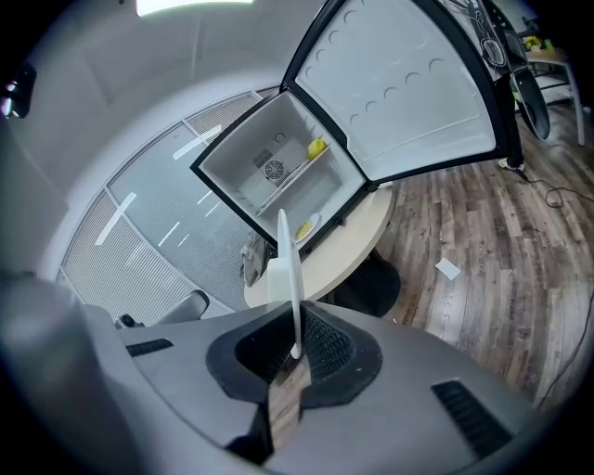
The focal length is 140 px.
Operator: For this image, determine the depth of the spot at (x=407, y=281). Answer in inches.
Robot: ~31.2 in
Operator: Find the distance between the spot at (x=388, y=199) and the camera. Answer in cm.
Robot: ~37.5 cm
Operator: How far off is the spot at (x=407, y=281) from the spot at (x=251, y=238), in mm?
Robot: ~1066 mm
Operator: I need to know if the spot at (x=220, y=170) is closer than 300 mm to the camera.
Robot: no
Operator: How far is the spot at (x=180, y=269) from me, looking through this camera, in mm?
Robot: ~1048 mm
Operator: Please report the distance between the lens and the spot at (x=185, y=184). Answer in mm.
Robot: ~1113 mm
